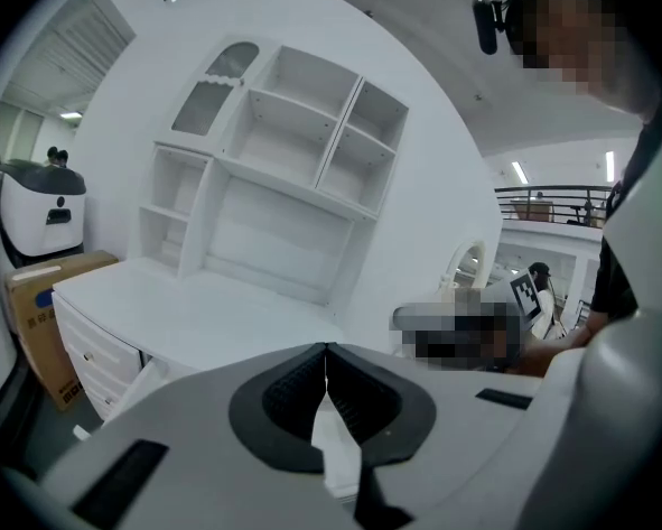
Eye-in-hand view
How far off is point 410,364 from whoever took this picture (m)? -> 0.075
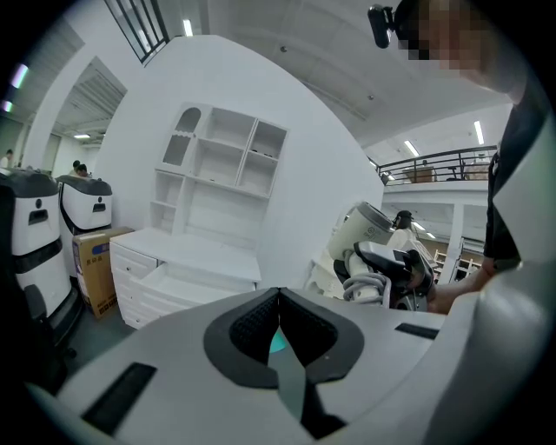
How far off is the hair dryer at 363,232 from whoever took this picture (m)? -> 0.187
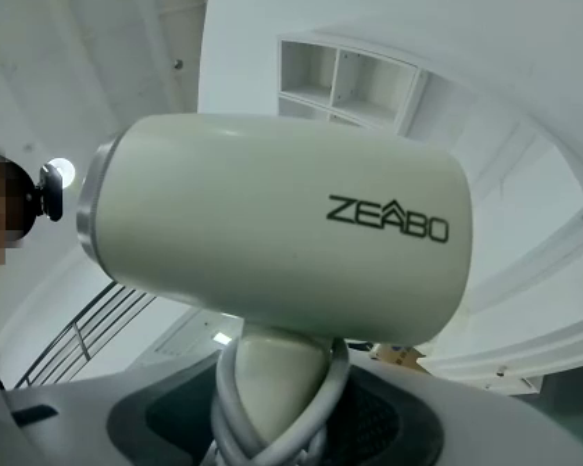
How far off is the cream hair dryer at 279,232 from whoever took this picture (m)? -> 0.065
